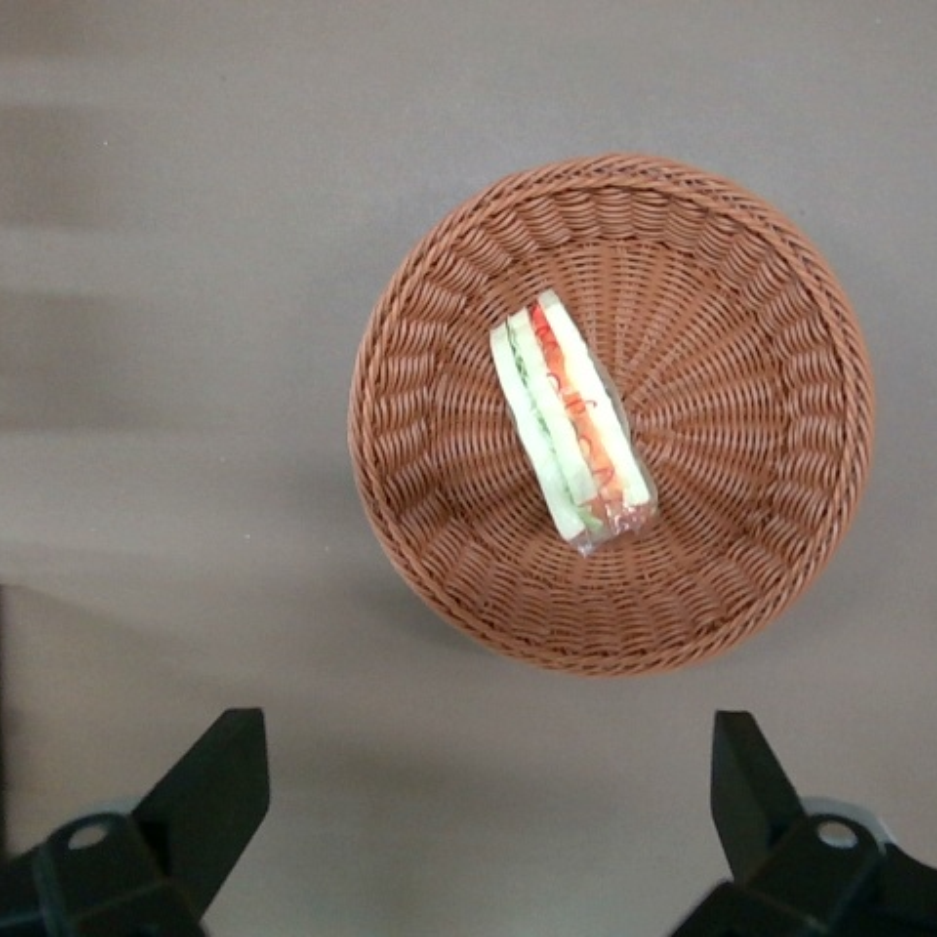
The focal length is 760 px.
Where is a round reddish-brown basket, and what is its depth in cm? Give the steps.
Pixel: (717, 321)
Edges: (530, 660), (694, 168)
Apparent size = √((694 - 530)² + (660 - 168)²) = 519 px
True size ≈ 29.0 cm
Distance = focal length · true size / apparent size = 760 · 29.0 / 519 = 42.5 cm
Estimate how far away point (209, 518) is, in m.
0.496
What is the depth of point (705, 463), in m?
0.465
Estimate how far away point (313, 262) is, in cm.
46.4
